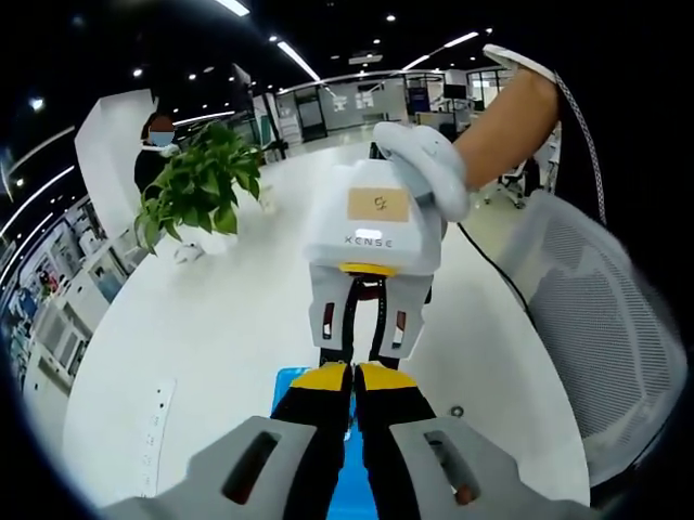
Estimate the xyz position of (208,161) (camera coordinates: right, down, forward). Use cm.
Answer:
(-30.5, -21.3, 38.8)

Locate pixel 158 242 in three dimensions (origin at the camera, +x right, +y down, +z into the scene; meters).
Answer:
(-0.933, -0.094, 0.817)

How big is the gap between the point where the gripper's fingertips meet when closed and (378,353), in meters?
0.038

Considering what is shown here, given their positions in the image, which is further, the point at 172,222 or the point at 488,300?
the point at 172,222

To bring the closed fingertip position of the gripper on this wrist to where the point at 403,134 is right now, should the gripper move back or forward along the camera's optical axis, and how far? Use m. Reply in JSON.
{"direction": "back", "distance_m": 0.018}

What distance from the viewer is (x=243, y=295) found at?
413 millimetres

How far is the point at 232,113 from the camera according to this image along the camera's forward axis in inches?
164.69

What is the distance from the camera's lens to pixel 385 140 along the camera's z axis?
104mm

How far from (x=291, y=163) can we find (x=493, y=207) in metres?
1.859

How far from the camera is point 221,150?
0.441 meters

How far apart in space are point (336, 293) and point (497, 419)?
9.05 inches

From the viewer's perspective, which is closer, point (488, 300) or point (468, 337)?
point (468, 337)

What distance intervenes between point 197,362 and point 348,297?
0.323 metres

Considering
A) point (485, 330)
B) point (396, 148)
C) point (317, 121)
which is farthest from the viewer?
point (317, 121)

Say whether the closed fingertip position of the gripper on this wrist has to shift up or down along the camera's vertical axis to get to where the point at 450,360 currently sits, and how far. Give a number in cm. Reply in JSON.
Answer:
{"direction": "down", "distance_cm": 6.4}

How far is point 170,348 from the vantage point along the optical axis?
32.0 centimetres

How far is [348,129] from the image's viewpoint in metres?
5.370

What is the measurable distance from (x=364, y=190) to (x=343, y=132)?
6311 mm

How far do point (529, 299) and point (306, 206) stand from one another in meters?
0.644

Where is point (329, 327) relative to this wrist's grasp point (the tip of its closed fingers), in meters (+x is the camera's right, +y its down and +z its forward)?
(-0.019, -0.011, 0.044)

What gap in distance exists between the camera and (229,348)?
31.4 cm

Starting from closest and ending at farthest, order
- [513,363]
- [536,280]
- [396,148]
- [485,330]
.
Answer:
[396,148]
[513,363]
[485,330]
[536,280]

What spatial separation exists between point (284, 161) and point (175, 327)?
1.367 metres

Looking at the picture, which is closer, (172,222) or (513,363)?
(513,363)

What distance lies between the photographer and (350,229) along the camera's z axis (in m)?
0.095

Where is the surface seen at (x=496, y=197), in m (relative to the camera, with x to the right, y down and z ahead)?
(1.543, -0.681, 2.028)

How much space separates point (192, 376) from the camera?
0.271 m
